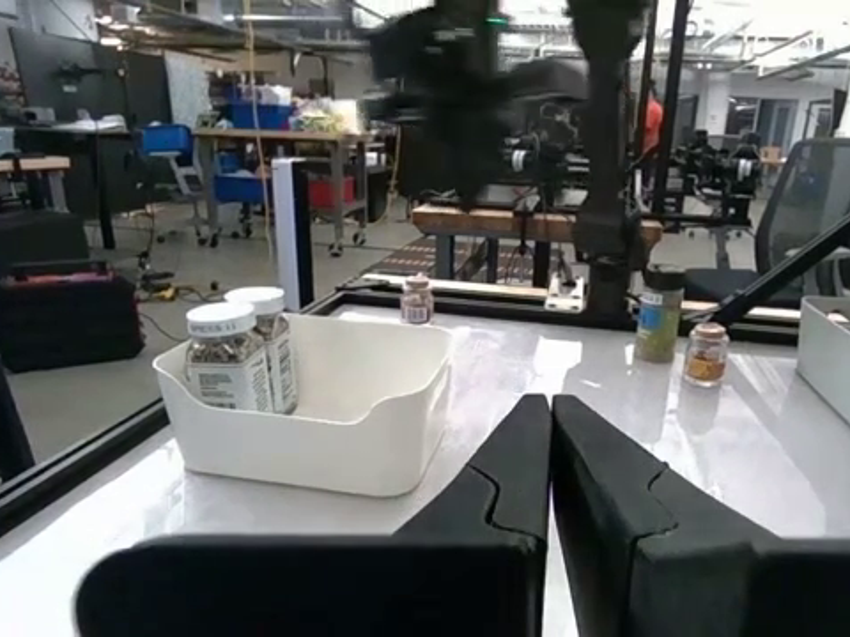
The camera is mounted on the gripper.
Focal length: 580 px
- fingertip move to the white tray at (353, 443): 0.106 meters to the left / 0.142 meters down / 0.222 meters forward
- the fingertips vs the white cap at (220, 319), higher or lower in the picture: lower
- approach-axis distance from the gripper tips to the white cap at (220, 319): 0.260 meters
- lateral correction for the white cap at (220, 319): left
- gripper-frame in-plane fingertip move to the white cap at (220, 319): 0.198 meters to the left / 0.072 meters down
